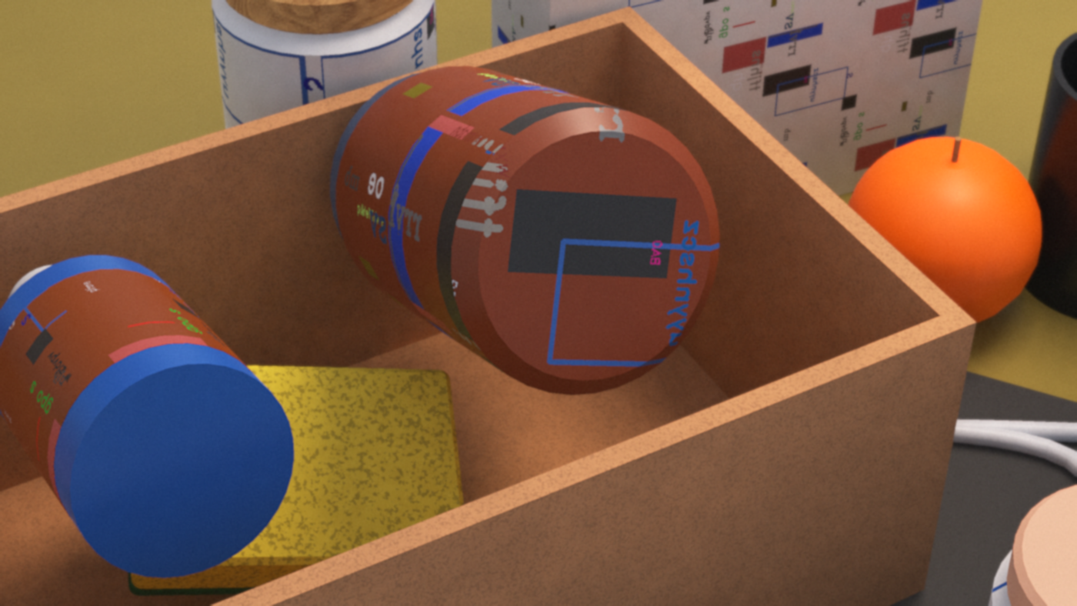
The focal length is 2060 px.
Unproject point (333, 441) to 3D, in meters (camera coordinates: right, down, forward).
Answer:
(-0.066, 0.045, 0.663)

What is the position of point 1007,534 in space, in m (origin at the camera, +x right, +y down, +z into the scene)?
(0.163, 0.080, 0.716)

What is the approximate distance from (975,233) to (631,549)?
0.23m

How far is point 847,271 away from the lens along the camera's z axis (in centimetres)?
66.0

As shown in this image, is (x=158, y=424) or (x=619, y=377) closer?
(x=158, y=424)

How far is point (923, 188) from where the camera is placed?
29.89 inches

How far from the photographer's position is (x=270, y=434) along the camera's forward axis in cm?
56.6

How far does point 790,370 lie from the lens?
71.4 centimetres

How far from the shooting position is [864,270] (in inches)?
25.61

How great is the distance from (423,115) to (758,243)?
0.435ft

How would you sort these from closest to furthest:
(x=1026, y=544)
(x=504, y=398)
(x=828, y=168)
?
(x=1026, y=544)
(x=504, y=398)
(x=828, y=168)

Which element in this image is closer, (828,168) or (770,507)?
(770,507)

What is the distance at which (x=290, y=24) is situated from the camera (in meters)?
0.70

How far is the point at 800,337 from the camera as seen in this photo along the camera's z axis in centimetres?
70.1

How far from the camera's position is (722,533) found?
616mm

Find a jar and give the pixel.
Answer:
(528, 224)

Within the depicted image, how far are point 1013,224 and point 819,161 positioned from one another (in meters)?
0.11

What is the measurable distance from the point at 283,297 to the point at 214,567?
132 mm
